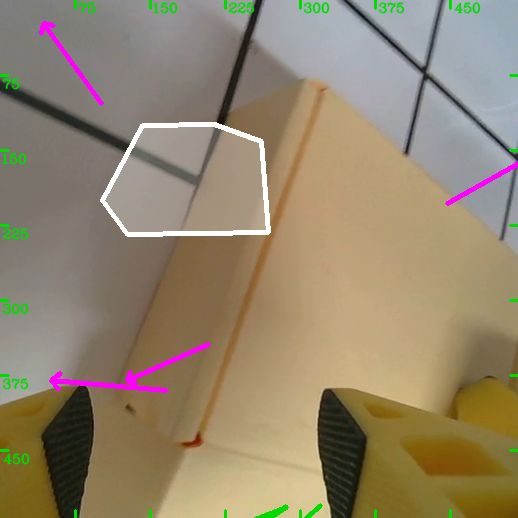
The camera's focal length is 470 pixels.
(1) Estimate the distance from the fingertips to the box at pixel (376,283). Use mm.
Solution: 77 mm
